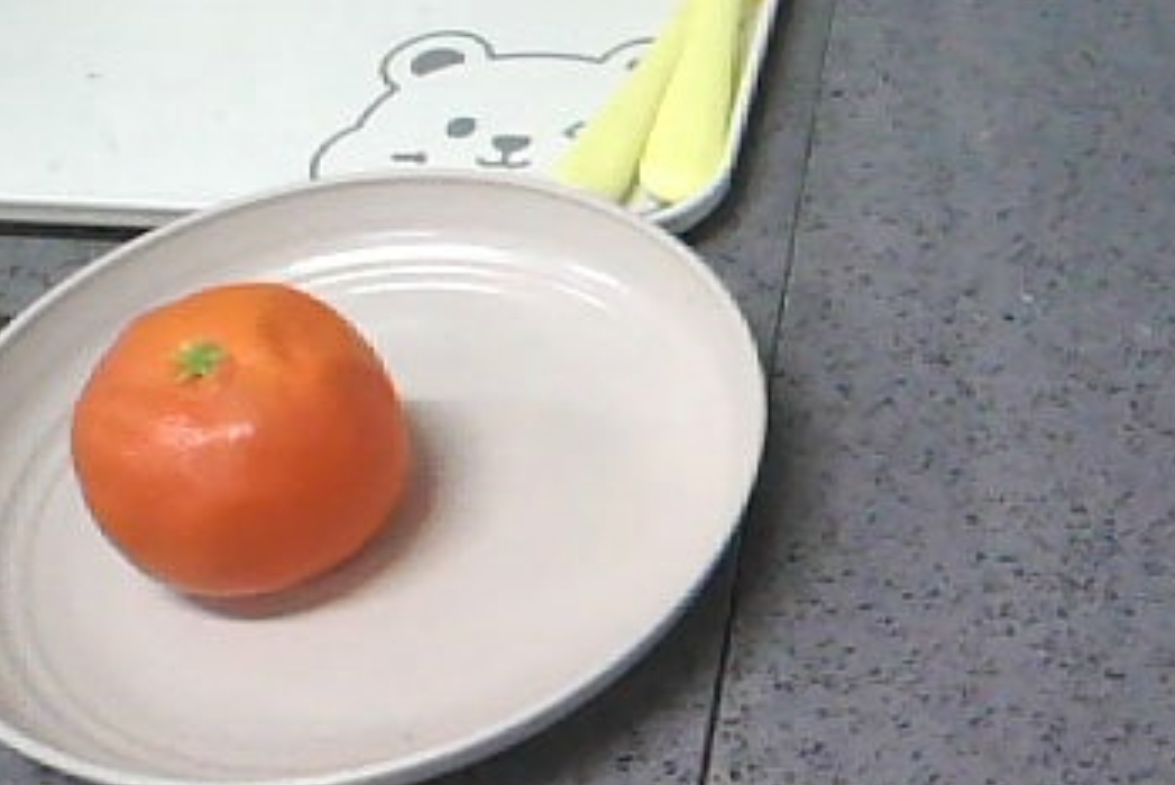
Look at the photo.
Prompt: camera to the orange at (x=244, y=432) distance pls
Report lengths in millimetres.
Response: Close to 346mm.

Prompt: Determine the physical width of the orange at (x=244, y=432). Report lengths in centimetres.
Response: About 6.8cm.

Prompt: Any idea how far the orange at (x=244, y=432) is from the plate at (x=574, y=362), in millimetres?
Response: 101mm

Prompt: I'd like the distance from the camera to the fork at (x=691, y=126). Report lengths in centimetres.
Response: I'd estimate 47.4cm.

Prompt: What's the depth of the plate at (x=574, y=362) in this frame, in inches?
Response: 16.7in or so.

